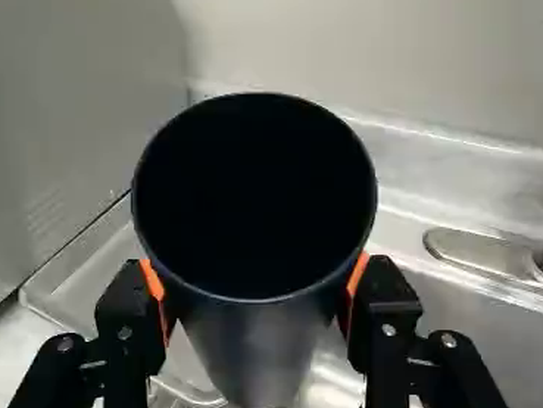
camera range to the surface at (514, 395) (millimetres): 422
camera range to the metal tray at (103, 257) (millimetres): 386
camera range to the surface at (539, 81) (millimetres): 373
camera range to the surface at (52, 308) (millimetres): 328
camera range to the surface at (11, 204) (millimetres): 289
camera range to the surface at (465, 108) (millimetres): 416
